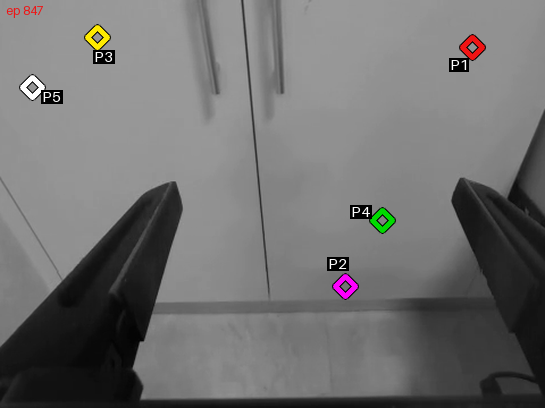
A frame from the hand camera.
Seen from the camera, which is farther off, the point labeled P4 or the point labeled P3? the point labeled P4
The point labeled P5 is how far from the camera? 18.7 inches
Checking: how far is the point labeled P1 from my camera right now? 17.0 inches
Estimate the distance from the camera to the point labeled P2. 27.9 inches
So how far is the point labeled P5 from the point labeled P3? 4.6 inches
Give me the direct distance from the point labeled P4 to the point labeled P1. 11.1 inches
